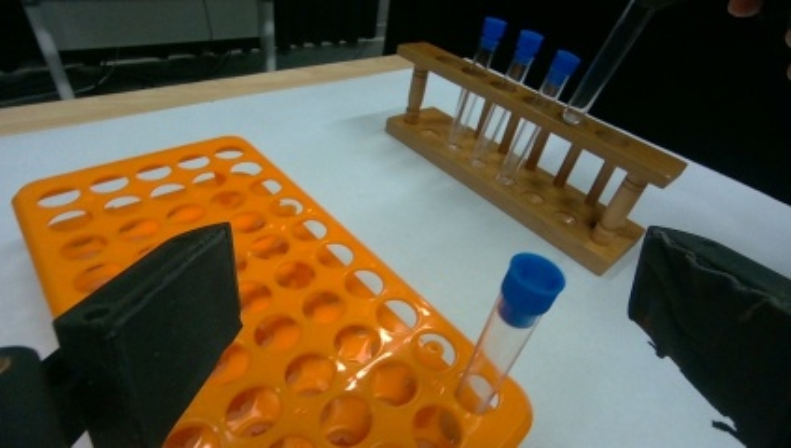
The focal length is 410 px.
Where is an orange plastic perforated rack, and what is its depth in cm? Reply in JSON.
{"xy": [336, 376], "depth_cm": 15.1}
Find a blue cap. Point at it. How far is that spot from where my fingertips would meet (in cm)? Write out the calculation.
Where the fingertips would meet: at (429, 251), depth ≈ 11.4 cm
Blue cap: at (534, 282), depth ≈ 11.8 cm
Forward = object depth - fingertip depth = 11.8 - 11.4 = 0.4 cm
Right of the fingertips ≈ 3.1 cm
Down from the fingertips ≈ 0.9 cm
Straight-line distance = √(forward² + right² + down²) = √(0.4² + 3.1² + 0.9²) = 3.3 cm
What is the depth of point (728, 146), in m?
0.819
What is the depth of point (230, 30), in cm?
165.6
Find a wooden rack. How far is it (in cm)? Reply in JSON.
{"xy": [588, 228], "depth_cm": 30.8}
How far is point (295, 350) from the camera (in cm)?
15.6
